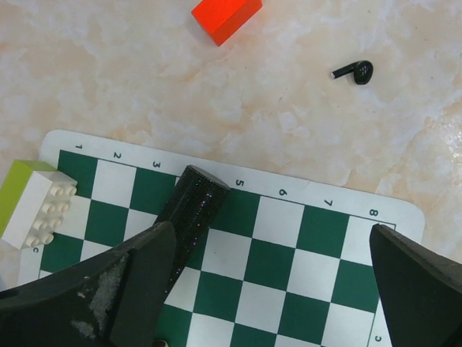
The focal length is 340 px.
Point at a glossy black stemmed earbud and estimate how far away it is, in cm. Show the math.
Position in the image: (360, 67)
Edges: (332, 72), (372, 72)
Size in pixels = 372 - 332 = 40 px
Real size: about 3.1 cm
Distance from the camera = focal length * real size / size in pixels = 340 * 3.1 / 40 = 26.4 cm
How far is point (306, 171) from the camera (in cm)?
28.0
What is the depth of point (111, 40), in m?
0.298
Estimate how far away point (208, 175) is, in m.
0.266
